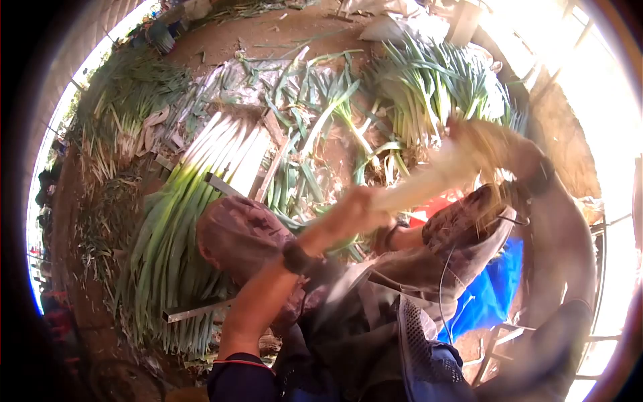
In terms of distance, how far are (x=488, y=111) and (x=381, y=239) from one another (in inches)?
30.87

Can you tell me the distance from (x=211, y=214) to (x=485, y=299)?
37.36 inches

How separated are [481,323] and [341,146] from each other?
1.008 m

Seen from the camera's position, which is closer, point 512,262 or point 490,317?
point 490,317

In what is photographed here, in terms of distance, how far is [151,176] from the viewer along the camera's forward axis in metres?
1.001

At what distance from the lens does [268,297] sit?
28.0 centimetres

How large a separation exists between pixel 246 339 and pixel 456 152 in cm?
38.3

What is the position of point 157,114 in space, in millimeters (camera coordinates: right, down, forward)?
(-1344, -679, 987)

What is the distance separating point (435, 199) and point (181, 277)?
0.906 metres

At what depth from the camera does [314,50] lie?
1182 millimetres

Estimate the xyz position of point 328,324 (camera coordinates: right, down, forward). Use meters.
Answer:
(-0.016, 0.258, 0.387)

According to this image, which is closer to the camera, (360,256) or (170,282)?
(170,282)

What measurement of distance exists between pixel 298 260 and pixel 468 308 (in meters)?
0.727

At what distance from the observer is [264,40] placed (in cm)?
125.7

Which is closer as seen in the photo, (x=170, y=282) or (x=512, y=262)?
(x=170, y=282)

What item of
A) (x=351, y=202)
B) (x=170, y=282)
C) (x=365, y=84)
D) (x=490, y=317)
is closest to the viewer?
(x=351, y=202)

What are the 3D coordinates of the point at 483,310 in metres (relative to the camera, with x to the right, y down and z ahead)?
(0.589, 0.423, 0.580)

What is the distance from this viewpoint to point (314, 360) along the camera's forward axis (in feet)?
0.838

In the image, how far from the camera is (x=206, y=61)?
4.085 ft

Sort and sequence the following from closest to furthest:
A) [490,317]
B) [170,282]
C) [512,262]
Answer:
1. [170,282]
2. [490,317]
3. [512,262]

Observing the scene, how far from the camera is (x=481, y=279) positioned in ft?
2.177

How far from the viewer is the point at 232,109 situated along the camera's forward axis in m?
0.613

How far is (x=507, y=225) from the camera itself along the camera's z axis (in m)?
0.335
